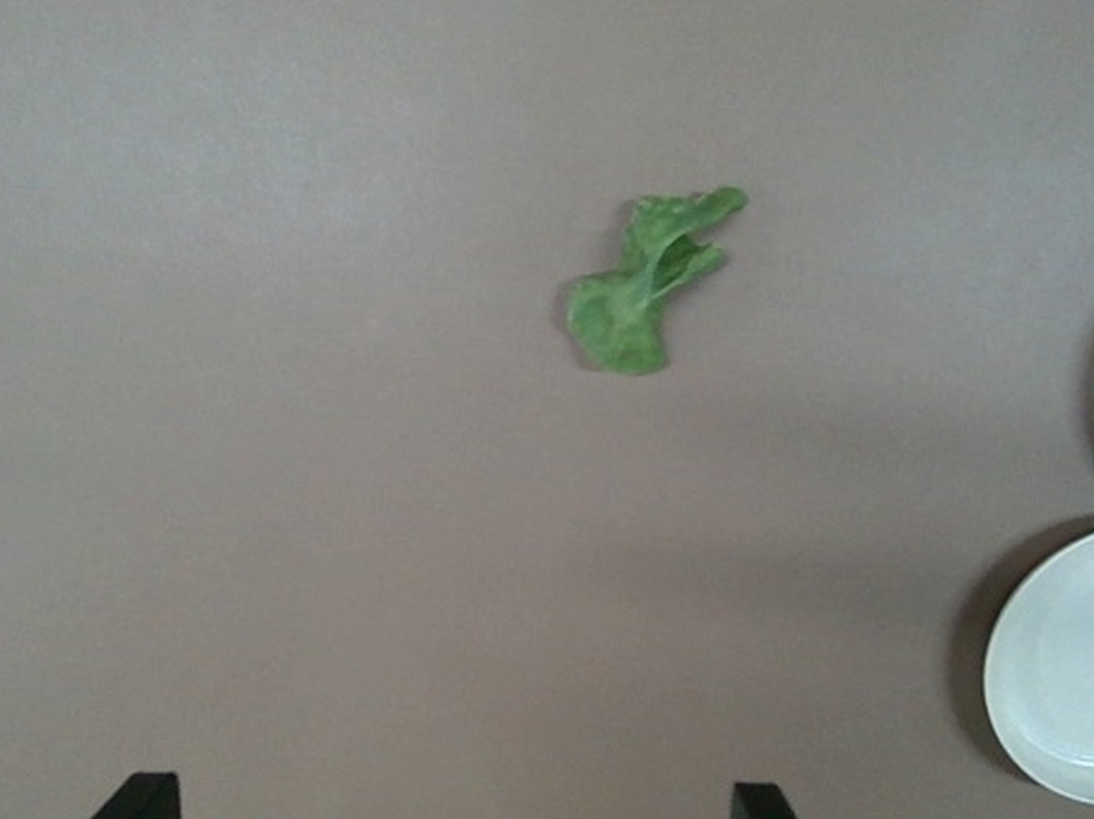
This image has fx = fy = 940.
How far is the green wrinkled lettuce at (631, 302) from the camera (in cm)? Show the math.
True size: about 11.5 cm
Edge pixels: (595, 366), (692, 196)
Apparent size = sqrt((692 - 595)^2 + (366 - 196)^2) = 196 px
Depth = focal length * true size / apparent size = 940 * 11.5 / 196 = 55.2 cm
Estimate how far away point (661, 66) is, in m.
0.551
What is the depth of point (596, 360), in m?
0.577
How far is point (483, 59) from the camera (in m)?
0.553
